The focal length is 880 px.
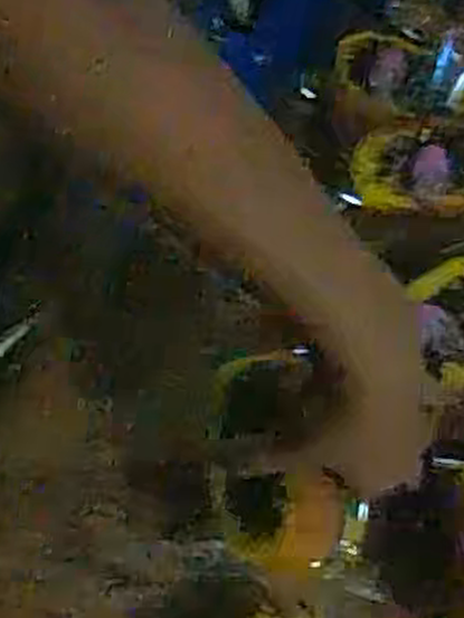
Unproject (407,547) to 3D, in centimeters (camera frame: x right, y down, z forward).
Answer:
(10.1, 13.6, 50.3)

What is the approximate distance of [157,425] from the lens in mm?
501

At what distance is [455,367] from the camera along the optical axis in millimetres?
554

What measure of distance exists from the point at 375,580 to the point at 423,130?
0.297 m

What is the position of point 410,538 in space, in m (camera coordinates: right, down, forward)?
(0.102, 0.131, 0.503)

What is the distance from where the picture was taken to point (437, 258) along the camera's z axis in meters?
0.585

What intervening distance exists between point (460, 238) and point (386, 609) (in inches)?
9.61

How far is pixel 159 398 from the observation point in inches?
19.66

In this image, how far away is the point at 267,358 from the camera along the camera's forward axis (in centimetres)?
48.8

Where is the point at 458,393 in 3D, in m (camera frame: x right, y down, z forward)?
(0.142, 0.053, 0.547)

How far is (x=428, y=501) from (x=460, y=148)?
0.242m

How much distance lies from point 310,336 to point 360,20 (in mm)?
259

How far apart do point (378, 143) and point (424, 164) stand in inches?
1.37

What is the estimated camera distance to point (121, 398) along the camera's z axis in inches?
19.80

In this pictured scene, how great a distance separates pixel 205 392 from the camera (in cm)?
49.7

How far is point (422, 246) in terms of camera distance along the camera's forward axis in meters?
0.588

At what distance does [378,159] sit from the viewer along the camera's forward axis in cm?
60.1

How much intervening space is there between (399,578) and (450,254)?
8.42 inches
